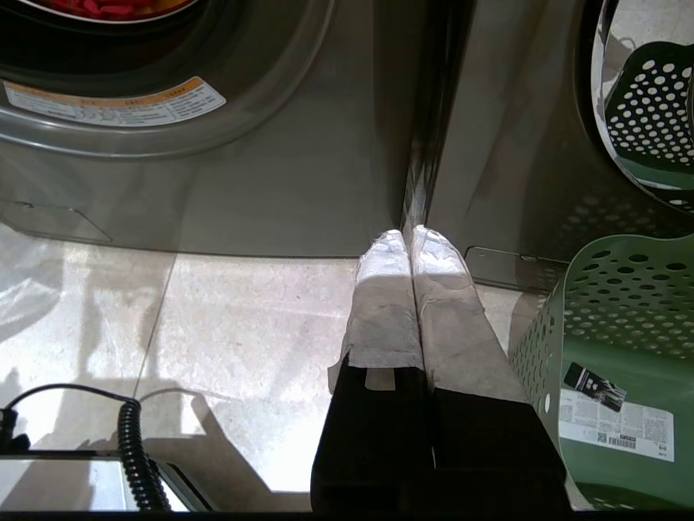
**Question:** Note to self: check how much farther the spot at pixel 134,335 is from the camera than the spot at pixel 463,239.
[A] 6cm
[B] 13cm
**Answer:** [B] 13cm

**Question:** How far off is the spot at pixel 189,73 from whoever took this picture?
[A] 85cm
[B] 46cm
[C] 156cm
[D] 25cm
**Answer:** [B] 46cm

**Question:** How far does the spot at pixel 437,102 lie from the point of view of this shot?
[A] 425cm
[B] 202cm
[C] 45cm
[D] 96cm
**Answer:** [C] 45cm

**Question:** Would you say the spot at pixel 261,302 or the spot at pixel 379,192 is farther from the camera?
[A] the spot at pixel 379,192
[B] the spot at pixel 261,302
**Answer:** [B] the spot at pixel 261,302

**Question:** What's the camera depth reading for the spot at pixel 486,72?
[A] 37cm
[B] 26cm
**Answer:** [A] 37cm

